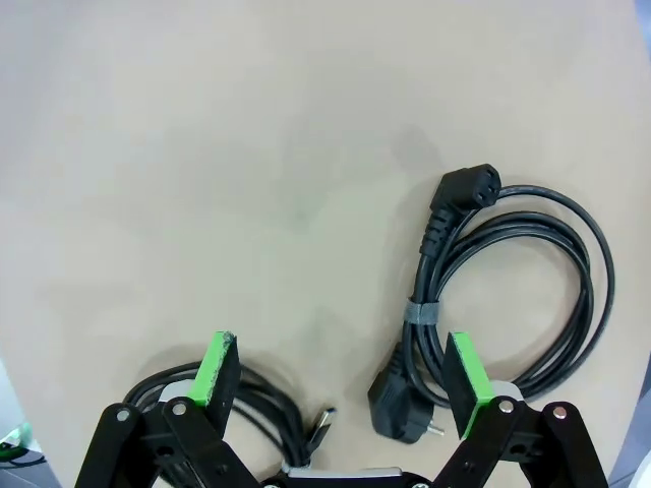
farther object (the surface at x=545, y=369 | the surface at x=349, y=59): The surface at x=545, y=369
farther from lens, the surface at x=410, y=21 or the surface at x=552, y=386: The surface at x=552, y=386
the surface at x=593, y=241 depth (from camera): 21.6cm
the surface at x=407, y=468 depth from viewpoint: 24.5cm
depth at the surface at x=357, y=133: 20.3cm
